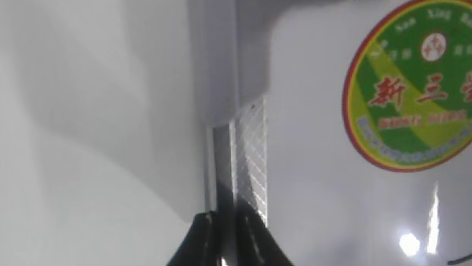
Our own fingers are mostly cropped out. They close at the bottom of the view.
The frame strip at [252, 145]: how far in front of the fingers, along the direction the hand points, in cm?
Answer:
1.1 centimetres
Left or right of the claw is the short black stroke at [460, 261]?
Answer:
Right
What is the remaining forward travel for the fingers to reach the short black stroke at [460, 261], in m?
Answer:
0.025 metres
